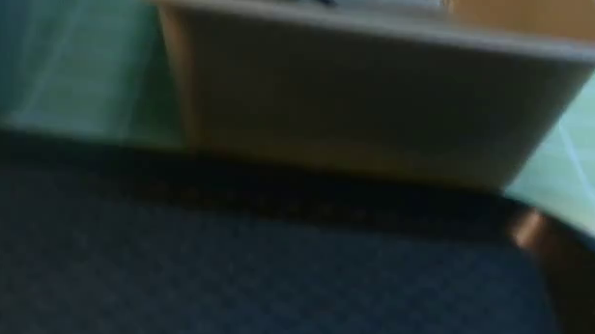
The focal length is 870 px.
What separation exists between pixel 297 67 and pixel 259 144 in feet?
0.18

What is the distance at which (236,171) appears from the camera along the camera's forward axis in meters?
0.40

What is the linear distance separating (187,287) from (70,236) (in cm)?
5.6

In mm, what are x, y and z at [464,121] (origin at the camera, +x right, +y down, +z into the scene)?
(75, -20, 394)

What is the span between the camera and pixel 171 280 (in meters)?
0.35

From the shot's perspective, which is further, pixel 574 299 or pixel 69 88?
pixel 69 88

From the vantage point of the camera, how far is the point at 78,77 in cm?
47.0

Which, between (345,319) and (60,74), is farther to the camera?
(60,74)

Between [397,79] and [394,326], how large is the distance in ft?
0.35

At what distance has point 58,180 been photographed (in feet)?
1.29

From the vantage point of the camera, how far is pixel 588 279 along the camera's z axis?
1.151ft

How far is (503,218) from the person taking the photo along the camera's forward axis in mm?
402

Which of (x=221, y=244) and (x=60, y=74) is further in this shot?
(x=60, y=74)

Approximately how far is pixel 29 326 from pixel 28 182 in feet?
0.29

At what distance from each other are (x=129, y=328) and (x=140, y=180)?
94 mm

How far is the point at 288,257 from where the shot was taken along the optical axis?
0.37 metres

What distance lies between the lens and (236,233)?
14.84 inches

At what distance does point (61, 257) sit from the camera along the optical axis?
0.35 metres

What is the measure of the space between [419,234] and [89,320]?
15.3 centimetres

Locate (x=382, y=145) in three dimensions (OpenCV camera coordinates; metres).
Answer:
(0.040, -0.010, 0.410)

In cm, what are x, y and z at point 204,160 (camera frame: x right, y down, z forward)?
(-4.3, -0.3, 40.2)
